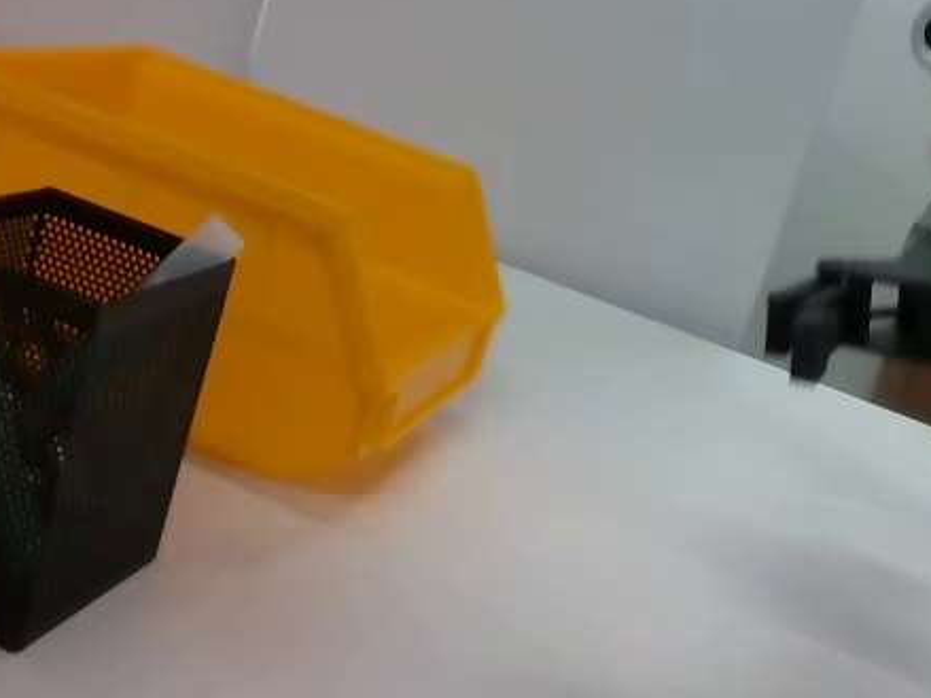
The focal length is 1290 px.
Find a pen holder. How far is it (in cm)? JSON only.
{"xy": [68, 423], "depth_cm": 35.5}
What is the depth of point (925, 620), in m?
0.569
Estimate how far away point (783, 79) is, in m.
0.872
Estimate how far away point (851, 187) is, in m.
2.552
